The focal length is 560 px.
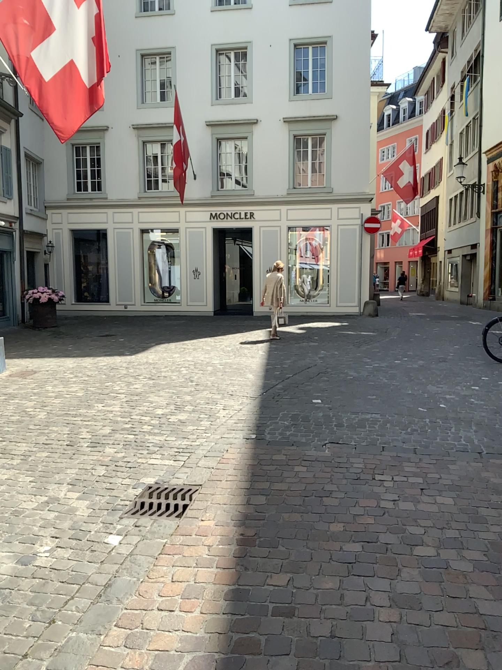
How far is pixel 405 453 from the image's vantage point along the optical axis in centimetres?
439

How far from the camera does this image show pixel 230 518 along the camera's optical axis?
10.7 feet

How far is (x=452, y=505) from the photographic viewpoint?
3.36m

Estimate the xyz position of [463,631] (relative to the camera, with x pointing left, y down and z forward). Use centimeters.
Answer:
(-83, 118, 221)

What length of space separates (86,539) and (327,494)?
147 centimetres

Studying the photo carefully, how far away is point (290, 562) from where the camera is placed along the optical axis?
274 centimetres

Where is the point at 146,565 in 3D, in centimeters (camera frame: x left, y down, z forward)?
(53, 116, 279)

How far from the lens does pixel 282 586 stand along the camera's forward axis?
2.53 m

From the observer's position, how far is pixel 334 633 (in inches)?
86.7

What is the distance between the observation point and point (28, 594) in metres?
2.53

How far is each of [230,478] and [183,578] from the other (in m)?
1.28

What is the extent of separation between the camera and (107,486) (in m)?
3.79

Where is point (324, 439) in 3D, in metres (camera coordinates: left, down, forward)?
(-0.61, 0.91, 4.75)

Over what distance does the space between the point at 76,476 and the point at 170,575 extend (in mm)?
1567

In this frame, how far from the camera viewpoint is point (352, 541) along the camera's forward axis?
2.93 metres
